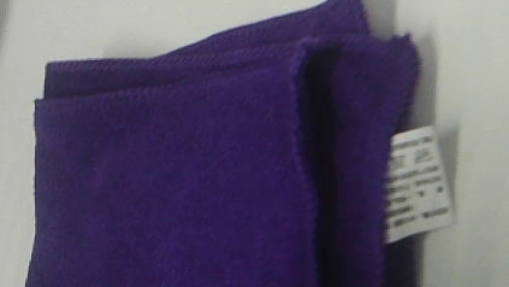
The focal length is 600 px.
| the white label width (real) | 17 millimeters |
| the white label size along longest axis | 29 millimeters |
| lens-to-white label distance | 167 millimeters |
